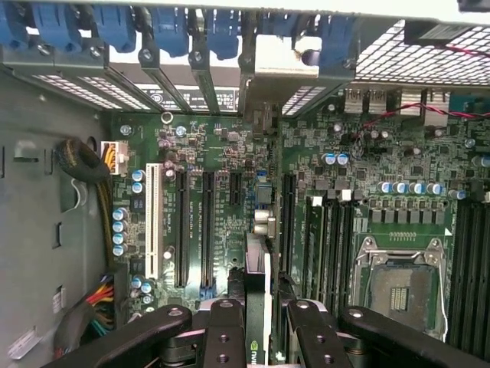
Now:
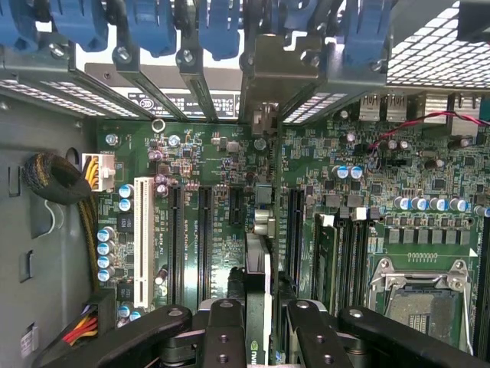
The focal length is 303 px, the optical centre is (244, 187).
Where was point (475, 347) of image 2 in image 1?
[449, 317]
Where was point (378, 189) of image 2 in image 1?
[363, 175]
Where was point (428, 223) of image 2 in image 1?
[407, 205]
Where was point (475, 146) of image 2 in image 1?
[449, 136]
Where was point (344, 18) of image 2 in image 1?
[319, 26]
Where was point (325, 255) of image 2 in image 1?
[314, 232]
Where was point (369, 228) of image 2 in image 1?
[354, 209]
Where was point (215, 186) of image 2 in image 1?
[217, 172]
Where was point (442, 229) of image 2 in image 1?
[419, 210]
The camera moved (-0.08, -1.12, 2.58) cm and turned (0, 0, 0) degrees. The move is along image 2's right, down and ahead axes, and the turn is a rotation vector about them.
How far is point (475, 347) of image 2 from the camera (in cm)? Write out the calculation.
Match in image 1: (449, 317)
Lens distortion: small
With the camera's turn undone = (449, 317) rotated by (0, 0, 0) degrees = (449, 317)
Shift in y = 317 - 347 = -30 px
Pixels from centre = 317 - 187 = 130 px
Depth = (focal length * move down - pixels from centre * move ahead) / shift = (303 * (-1.12) - 130 * 2.58) / (-30) = (-339.36 - 335.4) / (-30) = -674.76 / (-30) = 22.5 cm
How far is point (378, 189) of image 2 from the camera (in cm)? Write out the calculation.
Match in image 1: (363, 175)
Lens distortion: small
With the camera's turn undone = (363, 175) rotated by (0, 0, 0) degrees = (363, 175)
Shift in x = 363 - 378 = -15 px
Pixels from centre = 363 - 244 = 119 px
Depth = (focal length * move right - pixels from centre * move ahead) / shift = (303 * (-0.08) - 119 * 2.58) / (-15) = (-24.24 - 307.02) / (-15) = -331.26 / (-15) = 22.1 cm
